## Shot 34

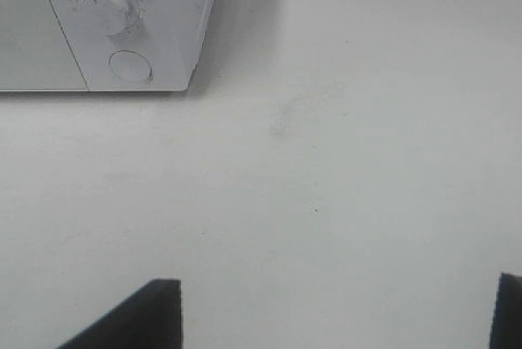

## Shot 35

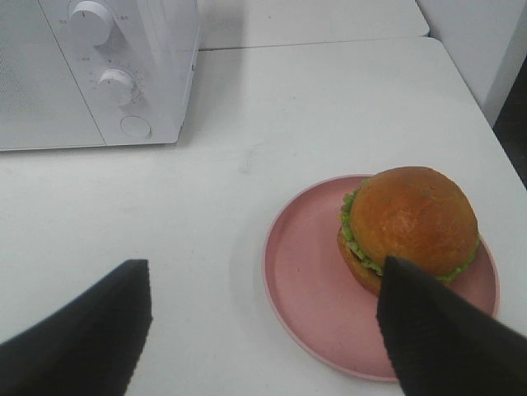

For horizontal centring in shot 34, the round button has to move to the right.
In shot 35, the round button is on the left.
